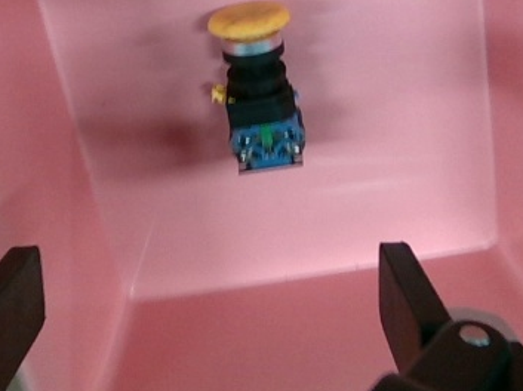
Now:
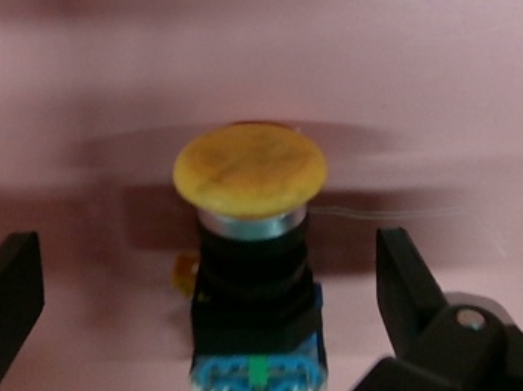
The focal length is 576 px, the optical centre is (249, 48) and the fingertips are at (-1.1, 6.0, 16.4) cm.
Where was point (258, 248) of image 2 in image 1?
[259, 58]
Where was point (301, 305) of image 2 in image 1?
[286, 96]
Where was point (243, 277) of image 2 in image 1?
[252, 83]
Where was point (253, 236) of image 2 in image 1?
[255, 52]
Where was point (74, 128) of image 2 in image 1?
[148, 21]
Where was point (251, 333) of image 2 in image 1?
[260, 116]
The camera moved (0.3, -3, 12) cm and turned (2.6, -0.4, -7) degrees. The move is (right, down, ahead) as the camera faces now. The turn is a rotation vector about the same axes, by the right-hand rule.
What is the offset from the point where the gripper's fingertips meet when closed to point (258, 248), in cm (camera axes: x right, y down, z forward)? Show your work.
Same point in image 1: (259, 58)
Lens distortion: small
With the camera's turn undone = (259, 58) rotated by (-2.6, 0.4, 7) degrees = (260, 86)
Parallax in y = 86 - 248 = -162 px
Pixels from centre = 86 - 48 = 38 px
Depth = (focal length * move down - pixels from centre * move ahead) / parallax = (576 * (-3) - 38 * 12) / (-162) = (-1728 - 456) / (-162) = -2184 / (-162) = 13.5 cm
Right of the camera = (x - centre x) * depth / focal length = (258 - 249) * 13.5 / 576 = 0.2 cm
Down from the camera = (y - centre y) * depth / focal length = (248 - 48) * 13.5 / 576 = 4.7 cm
From the fingertips = (right, down, depth) - fingertips = (0.2, 4.7, 13.5) - (-1.1, 6.0, 16.4) = (1.3, -1.3, -2.9) cm
Would the fingertips close on that exact spot? maybe
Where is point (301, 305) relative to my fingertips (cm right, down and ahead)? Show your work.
Same point in image 1: (286, 96)
Lens distortion: small
With the camera's turn undone = (286, 96) rotated by (-2.6, 0.4, 7) degrees = (282, 127)
Parallax in y = 127 - 305 = -178 px
Pixels from centre = 127 - 48 = 79 px
Depth = (focal length * move down - pixels from centre * move ahead) / parallax = (576 * (-3) - 79 * 12) / (-178) = (-1728 - 948) / (-178) = -2676 / (-178) = 15.0 cm
Right of the camera = (x - centre x) * depth / focal length = (301 - 249) * 15.0 / 576 = 1.4 cm
Down from the camera = (y - centre y) * depth / focal length = (305 - 48) * 15.0 / 576 = 6.7 cm
From the fingertips = (right, down, depth) - fingertips = (1.4, 6.7, 15.0) - (-1.1, 6.0, 16.4) = (2.5, 0.7, -1.4) cm
Would the fingertips close on that exact spot? maybe
